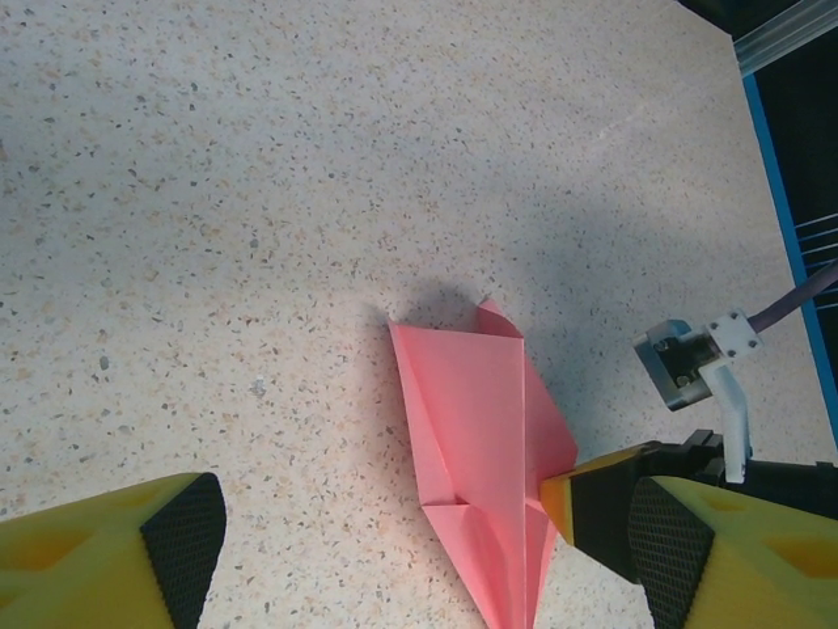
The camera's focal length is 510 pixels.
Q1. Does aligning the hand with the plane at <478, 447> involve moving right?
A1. Yes.

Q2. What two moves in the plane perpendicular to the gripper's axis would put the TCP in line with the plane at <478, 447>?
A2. Right 2.8 cm and down 11.2 cm.

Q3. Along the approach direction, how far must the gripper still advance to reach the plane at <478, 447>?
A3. 14.1 cm.

